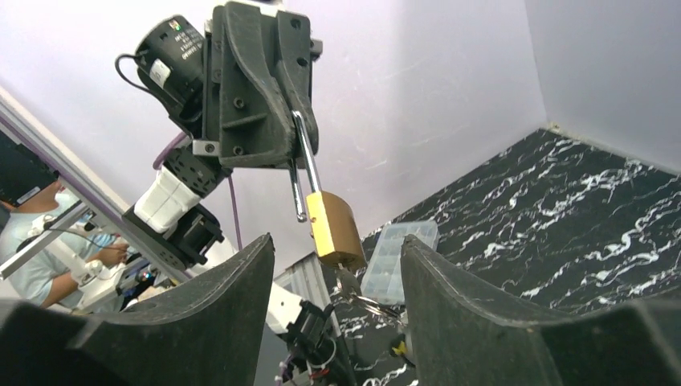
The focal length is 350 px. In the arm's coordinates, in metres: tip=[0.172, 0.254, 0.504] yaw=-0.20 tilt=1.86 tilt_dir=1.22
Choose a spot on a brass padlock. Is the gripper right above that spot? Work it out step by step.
Brass padlock: pixel (332, 227)
Spot straight below the gripper: below the picture
Error right in the picture ≈ 0.010 m
Error up in the picture ≈ -0.016 m, after correcting for the viewing angle (in raw pixels, the point is above the landing spot)
Picture right, in the arm's axes = (cos(yaw), sin(yaw)) = (cos(-0.20), sin(-0.20)) = (0.980, -0.199)
Picture up, in the arm's axes = (-sin(yaw), cos(yaw)) = (0.199, 0.980)
Move = error right · picture right + error up · picture up = 0.010 · (0.980, -0.199) + (-0.016) · (0.199, 0.980) = (0.007, -0.018) m
Goal = tip + move = (0.172, 0.254) + (0.007, -0.018) = (0.179, 0.236) m
Distance to move = √(0.007² + (-0.018)²) = 0.019 m
Lined up (within 0.02 m)? 0.019 < 0.02, so yes
